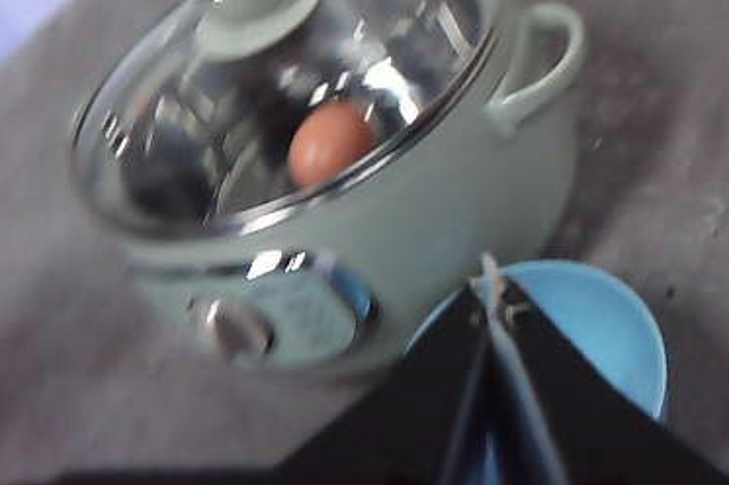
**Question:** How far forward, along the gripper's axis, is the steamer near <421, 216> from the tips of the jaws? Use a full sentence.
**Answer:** Along the tool axis, the steamer near <421, 216> sits beyond the tool tip by 22.7 centimeters.

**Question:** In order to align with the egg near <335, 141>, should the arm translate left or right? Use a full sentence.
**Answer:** To grasp the egg near <335, 141>, the jaws have to slide left.

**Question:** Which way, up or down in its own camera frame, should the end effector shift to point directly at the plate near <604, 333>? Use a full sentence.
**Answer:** To point straight at the plate near <604, 333>, the robot's hand shifts in its camera picture down.

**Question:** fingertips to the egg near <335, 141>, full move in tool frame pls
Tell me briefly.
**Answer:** You'd move 8.3 centimeters left, 10.3 centimeters down and 32.2 centimeters forward.

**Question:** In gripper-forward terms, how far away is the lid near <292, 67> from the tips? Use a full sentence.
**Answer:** In the pointing direction, the distance still to close between the jaws and the lid near <292, 67> is 38.4 centimeters.

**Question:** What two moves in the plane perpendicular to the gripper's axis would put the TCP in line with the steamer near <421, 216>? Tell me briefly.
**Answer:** It's 3.0 centimeters left and 9.9 centimeters down.

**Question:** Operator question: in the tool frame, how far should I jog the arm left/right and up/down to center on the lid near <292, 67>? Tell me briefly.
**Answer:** Go 11.7 centimeters left and 8.0 centimeters down.

